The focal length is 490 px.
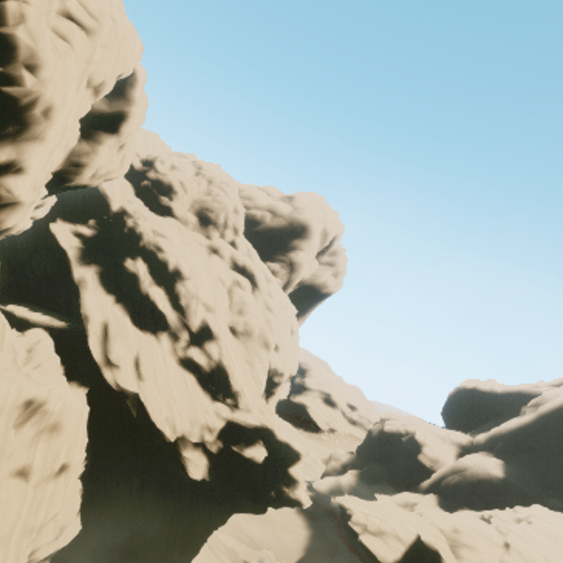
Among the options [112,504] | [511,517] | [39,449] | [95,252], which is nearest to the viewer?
[39,449]

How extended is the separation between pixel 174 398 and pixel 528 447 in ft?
195

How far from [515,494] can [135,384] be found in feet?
175

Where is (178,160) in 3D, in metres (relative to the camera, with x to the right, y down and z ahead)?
(-11.94, -13.81, 60.50)

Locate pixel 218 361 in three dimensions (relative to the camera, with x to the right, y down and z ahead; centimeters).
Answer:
(-536, 708, 4249)

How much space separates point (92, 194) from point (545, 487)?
6654 cm

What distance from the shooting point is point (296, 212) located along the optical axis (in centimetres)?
7324

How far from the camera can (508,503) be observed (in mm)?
61515

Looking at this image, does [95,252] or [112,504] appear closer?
[112,504]

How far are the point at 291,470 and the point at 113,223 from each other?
1086 inches

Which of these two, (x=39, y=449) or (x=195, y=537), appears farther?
(x=195, y=537)

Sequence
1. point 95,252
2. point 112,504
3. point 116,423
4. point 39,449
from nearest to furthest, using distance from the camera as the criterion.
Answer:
point 39,449 → point 112,504 → point 116,423 → point 95,252

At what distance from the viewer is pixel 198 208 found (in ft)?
181

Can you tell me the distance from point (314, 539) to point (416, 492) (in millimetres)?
16692

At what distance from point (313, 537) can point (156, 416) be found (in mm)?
44970

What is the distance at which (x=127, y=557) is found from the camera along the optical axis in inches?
1371

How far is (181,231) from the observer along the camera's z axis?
168 ft

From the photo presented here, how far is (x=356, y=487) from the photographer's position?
74.6 metres

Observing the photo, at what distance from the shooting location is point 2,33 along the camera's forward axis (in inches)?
884

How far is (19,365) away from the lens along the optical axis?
103 ft

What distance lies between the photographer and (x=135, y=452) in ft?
119

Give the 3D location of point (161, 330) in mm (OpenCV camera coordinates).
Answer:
(-9966, 4299, 41642)

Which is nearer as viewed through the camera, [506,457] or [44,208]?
[44,208]
